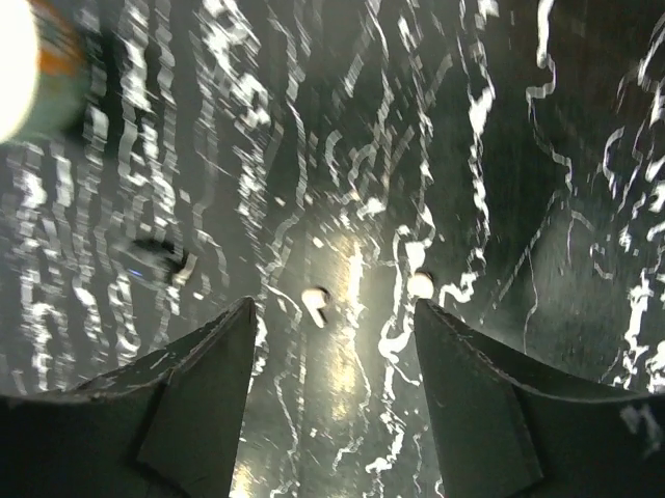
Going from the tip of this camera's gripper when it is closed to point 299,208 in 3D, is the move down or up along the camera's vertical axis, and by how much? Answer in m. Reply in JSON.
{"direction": "up", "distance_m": 0.057}

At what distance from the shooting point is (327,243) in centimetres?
33.4

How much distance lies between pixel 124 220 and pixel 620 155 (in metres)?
0.430

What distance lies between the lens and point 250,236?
0.361 meters

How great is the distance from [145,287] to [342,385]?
0.225m

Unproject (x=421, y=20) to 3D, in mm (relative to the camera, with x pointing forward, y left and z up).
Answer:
(292, -61, 169)

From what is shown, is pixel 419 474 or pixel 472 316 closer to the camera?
pixel 472 316

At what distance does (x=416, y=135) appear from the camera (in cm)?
30.0

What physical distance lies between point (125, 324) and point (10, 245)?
202mm

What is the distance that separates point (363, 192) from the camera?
31.9 centimetres

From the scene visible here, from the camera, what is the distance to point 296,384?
356 millimetres

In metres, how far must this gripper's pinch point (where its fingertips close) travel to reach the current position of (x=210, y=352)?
0.061

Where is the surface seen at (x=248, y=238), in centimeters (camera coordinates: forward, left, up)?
(36.2, 7.8, 1.4)

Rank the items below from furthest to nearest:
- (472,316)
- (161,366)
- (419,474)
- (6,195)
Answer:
(6,195)
(419,474)
(472,316)
(161,366)

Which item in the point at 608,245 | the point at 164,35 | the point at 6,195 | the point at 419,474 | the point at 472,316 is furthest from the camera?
the point at 6,195

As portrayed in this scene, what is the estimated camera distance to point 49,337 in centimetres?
47.8

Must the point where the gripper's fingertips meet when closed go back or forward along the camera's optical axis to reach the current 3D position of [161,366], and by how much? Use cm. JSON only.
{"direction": "back", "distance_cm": 6.3}

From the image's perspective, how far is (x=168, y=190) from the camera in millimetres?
391

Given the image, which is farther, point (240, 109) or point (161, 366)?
point (240, 109)

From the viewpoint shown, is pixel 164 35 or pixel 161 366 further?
pixel 164 35

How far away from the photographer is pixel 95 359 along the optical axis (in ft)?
1.479

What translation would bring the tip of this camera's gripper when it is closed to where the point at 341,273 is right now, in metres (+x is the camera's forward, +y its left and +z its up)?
(0.182, -0.006, 0.003)

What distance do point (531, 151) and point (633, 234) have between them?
0.082 metres

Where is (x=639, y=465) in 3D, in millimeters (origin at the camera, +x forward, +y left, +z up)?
(39, -30, -21)

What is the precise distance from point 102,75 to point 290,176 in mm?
243

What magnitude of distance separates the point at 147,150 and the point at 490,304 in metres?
0.344

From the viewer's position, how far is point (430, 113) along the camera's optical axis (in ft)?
0.967
